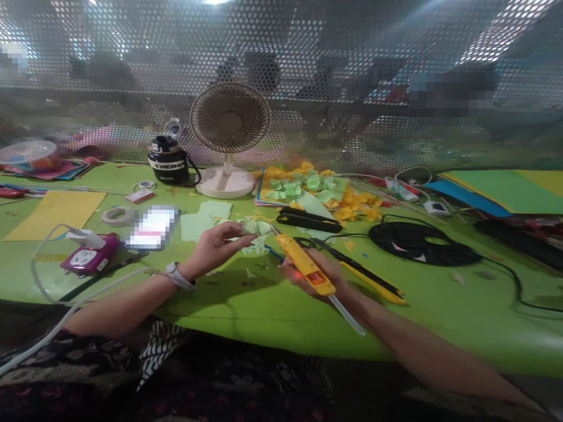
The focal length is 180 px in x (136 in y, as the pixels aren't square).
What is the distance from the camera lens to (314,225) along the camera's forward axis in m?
0.498

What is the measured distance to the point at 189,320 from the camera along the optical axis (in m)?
0.254

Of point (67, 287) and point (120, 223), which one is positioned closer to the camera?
point (67, 287)

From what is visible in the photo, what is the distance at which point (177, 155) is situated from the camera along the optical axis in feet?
1.545

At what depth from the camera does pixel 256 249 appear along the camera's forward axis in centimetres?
40.3

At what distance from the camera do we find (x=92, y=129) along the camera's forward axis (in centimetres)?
66.0

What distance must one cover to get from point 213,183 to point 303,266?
0.419m

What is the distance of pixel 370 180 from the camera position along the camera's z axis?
0.783 metres

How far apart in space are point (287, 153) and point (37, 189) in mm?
898

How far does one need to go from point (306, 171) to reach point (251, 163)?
199mm

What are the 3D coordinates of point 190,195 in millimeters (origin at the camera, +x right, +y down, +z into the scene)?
(-271, -62, 504)

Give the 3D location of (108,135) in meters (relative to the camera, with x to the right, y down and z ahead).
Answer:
(-0.742, -0.446, 0.627)

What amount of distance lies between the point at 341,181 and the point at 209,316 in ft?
1.932

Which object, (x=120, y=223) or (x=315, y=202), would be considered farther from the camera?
(x=315, y=202)

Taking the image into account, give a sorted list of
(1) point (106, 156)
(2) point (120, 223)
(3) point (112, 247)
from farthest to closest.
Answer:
(1) point (106, 156) > (2) point (120, 223) > (3) point (112, 247)

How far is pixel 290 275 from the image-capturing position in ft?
0.862

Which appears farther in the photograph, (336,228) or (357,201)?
(357,201)

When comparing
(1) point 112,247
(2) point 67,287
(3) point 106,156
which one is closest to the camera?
(2) point 67,287

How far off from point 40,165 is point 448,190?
129.6 cm

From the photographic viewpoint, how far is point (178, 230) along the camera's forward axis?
39.3cm

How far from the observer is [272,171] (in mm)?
638

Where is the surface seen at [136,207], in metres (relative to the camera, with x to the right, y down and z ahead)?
(-0.383, -0.013, 0.407)

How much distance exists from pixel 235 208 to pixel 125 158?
528 mm
